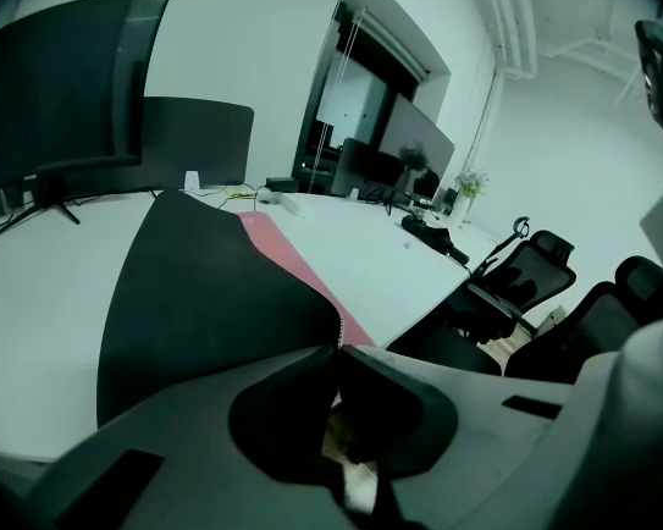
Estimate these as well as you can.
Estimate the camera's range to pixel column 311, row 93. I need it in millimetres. 679 mm
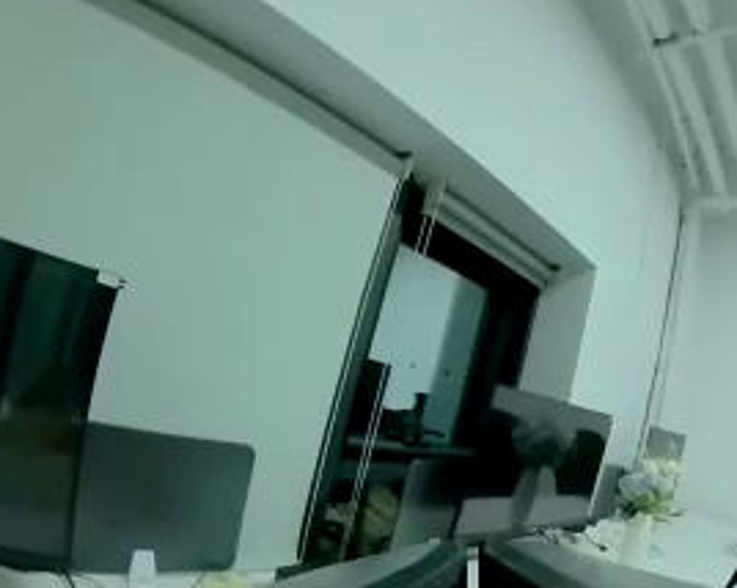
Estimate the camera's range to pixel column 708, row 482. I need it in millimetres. 1810 mm
